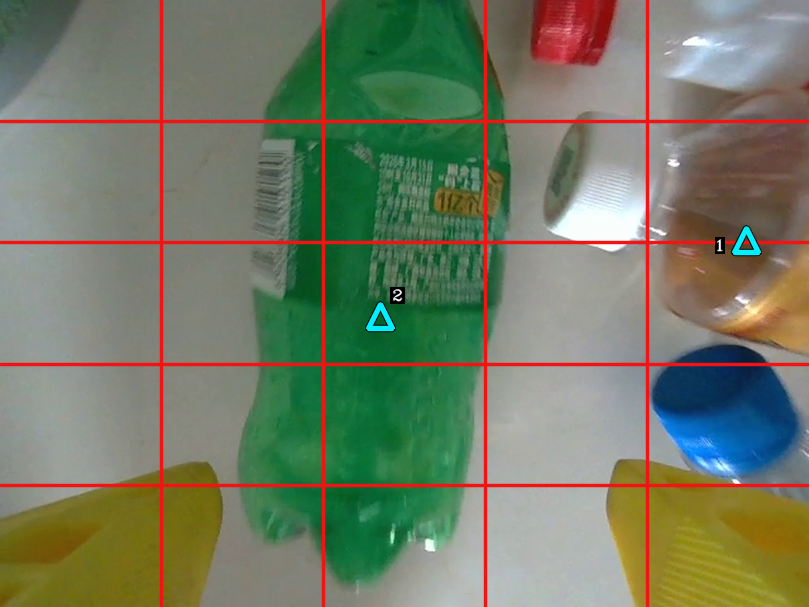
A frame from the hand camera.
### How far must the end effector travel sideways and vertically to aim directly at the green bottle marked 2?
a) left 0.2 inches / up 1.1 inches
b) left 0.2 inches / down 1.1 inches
a

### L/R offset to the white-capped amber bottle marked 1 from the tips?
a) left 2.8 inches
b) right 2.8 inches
b

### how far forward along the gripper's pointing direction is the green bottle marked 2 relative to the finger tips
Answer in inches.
0.7 inches

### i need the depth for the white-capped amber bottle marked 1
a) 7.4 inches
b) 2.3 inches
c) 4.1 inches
c

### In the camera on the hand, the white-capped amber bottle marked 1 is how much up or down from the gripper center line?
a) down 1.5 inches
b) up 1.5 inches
b

